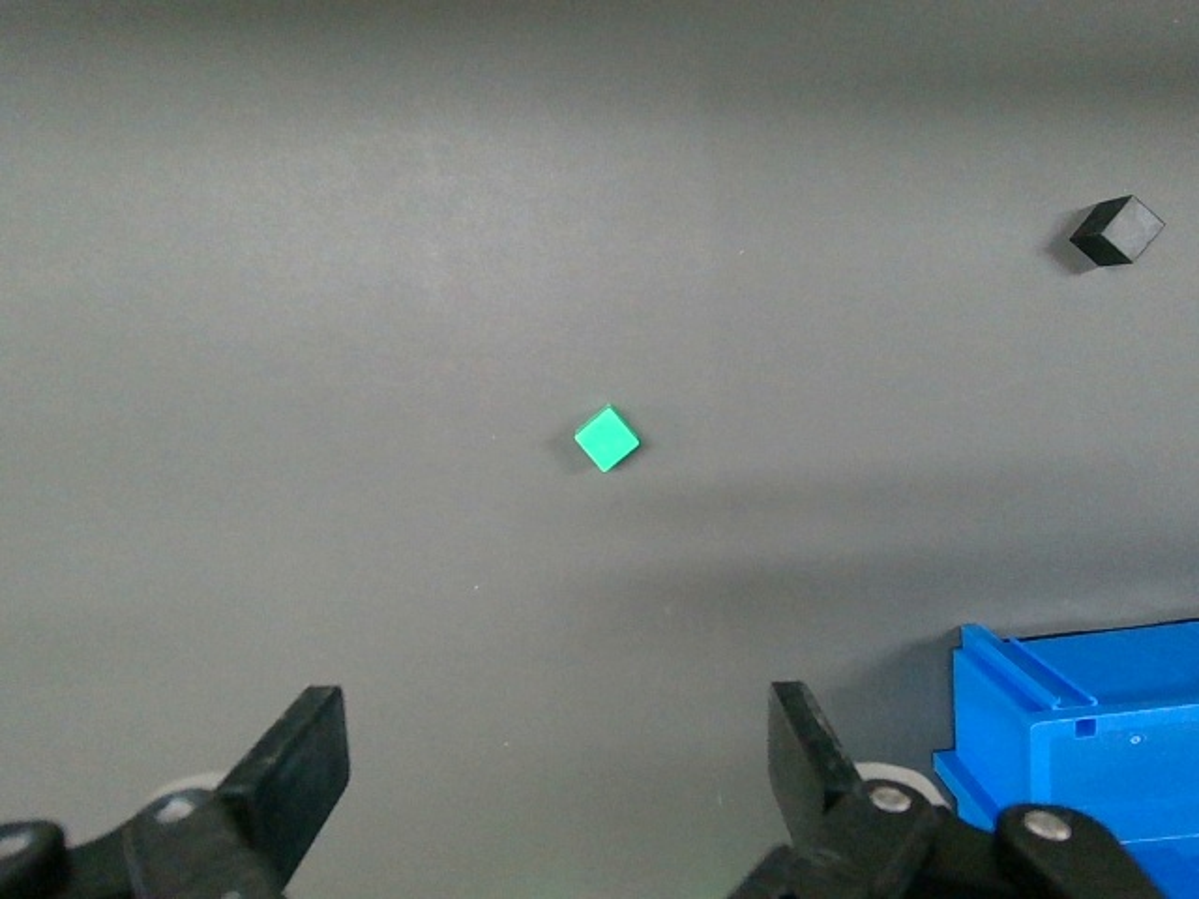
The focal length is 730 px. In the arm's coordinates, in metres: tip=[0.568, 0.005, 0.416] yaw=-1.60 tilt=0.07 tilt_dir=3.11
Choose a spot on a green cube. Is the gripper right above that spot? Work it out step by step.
Green cube: at (606, 439)
Spot straight below the gripper: (592, 460)
Error right in the image ≈ 0.011 m
Error up in the image ≈ 0.016 m
Image right, in the arm's axes = (cos(yaw), sin(yaw)) = (cos(-1.60), sin(-1.60)) = (-0.029, -1.000)
Image up, in the arm's axes = (-sin(yaw), cos(yaw)) = (1.000, -0.029)
Move = error right · image right + error up · image up = 0.011 · (-0.029, -1.000) + 0.016 · (1.000, -0.029) = (0.016, -0.011) m
New position = tip + move = (0.568, 0.005) + (0.016, -0.011) = (0.584, -0.006) m
Distance to move = √(0.016² + (-0.011)²) = 0.019 m
Lined up (within 0.02 m)? 0.019 < 0.02, so yes
